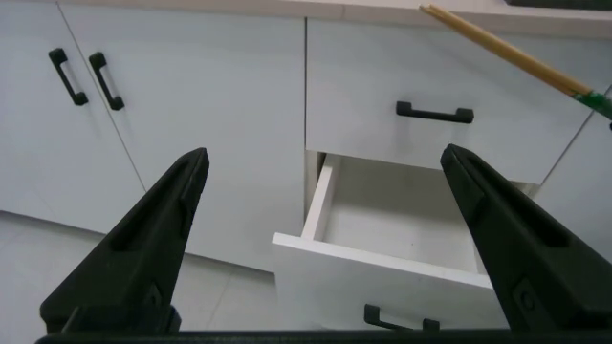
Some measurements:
closer one? the drawer near (316, 206) / the chopsticks near (506, 53)
The chopsticks
How far is the spot at (505, 64) from where the picture was taken? Report lengths in cm. Round it. Say it as you would aloud.
Thirty-nine centimetres
The spot at (243, 323) — depth? Report lengths in cm. Round it. Say it as you would aloud.
Eighty-two centimetres
